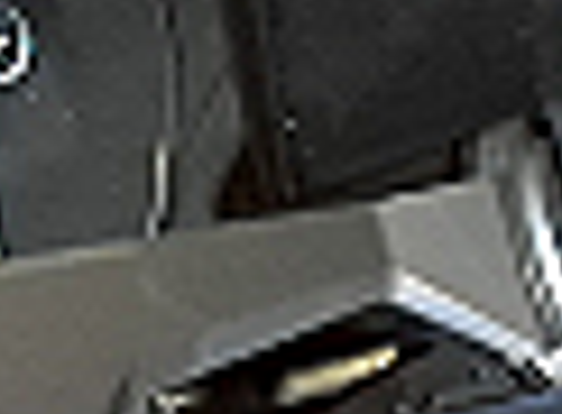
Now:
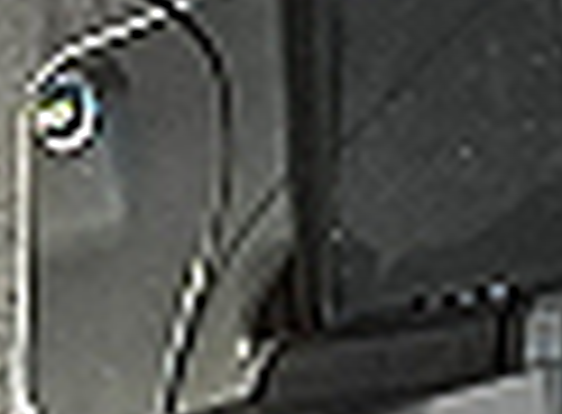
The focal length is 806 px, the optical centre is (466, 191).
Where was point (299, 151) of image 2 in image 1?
[239, 44]
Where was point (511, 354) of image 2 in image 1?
[462, 174]
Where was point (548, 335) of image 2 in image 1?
[495, 154]
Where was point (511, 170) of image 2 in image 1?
[449, 23]
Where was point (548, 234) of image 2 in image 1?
[492, 79]
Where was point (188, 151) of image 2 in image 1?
[129, 59]
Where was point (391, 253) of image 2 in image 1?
[344, 125]
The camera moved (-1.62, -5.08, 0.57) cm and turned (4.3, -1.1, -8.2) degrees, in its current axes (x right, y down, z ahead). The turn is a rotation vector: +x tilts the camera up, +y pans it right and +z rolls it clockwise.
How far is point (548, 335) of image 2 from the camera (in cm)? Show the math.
Same point in image 1: (495, 154)
Lens distortion: small
Corrected for the turn = (495, 154) rotated by (-4.3, 1.1, 8.2) degrees = (511, 220)
Parallax in y = 220 − 335 = -115 px
Pixels from centre = 220 − 191 = 29 px
Depth = (focal length × move down − pixels from centre × move ahead) ÷ parallax = (806 × (-5.08) − 29 × 0.57) ÷ (-115) = (-4094.48 − 16.53) ÷ (-115) = -4111.01 ÷ (-115) = 35.7 cm
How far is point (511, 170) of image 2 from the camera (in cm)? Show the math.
Same point in image 1: (449, 23)
Lens distortion: small
Corrected for the turn = (449, 23) rotated by (-4.3, 1.1, 8.2) degrees = (484, 85)
Parallax in y = 85 − 170 = -85 px
Pixels from centre = 85 − 191 = -106 px
Depth = (focal length × move down − pixels from centre × move ahead) ÷ parallax = (806 × (-5.08) − (-106) × 0.57) ÷ (-85) = (-4094.48 − (-60.42)) ÷ (-85) = -4034.06 ÷ (-85) = 47.5 cm
